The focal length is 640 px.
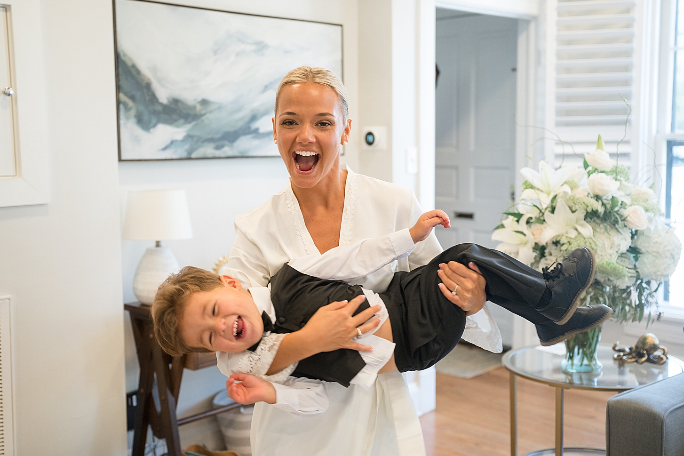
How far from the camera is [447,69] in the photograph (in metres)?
4.96

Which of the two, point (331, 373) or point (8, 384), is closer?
point (331, 373)

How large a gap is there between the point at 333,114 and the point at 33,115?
140 cm

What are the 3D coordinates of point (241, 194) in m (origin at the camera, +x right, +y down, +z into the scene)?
(-0.50, -0.17, 3.20)

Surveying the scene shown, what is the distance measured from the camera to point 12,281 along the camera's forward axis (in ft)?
7.72

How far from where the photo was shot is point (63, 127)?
2.45 metres

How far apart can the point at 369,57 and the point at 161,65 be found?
1.22 metres

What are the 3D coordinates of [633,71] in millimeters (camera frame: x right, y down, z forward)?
(1712, -917, 3759)

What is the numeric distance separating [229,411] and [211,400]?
0.49ft

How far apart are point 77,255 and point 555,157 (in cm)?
286

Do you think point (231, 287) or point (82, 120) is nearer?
point (231, 287)

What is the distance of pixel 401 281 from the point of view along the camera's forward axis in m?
1.63

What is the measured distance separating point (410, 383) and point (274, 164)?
1.48m

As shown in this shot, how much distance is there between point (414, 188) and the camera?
3.61m

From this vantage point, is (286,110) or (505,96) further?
(505,96)

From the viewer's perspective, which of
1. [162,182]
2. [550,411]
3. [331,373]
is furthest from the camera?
[550,411]

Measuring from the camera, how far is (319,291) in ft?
5.00

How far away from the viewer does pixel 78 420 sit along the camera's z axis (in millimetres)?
2551

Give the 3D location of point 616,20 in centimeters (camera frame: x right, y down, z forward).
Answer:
(161, -122, 375)

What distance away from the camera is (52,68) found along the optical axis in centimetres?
243

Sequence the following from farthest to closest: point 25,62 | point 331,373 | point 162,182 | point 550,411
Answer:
1. point 550,411
2. point 162,182
3. point 25,62
4. point 331,373

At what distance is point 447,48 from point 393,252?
3.78m

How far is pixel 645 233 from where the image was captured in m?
2.29
